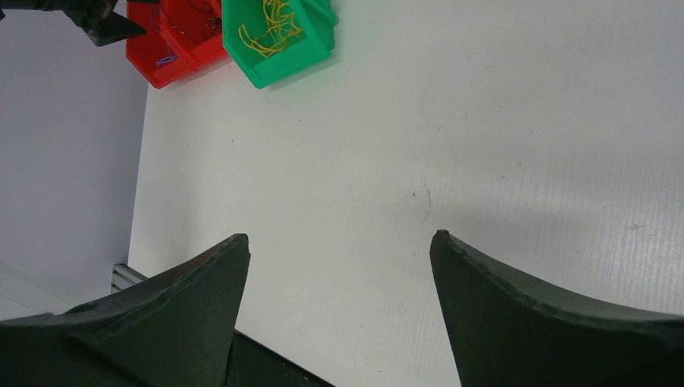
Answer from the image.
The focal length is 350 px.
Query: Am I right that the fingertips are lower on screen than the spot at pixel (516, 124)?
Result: yes
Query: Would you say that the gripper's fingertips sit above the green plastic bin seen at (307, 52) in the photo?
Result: no
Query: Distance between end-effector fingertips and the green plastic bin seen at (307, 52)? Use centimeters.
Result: 30.9 cm
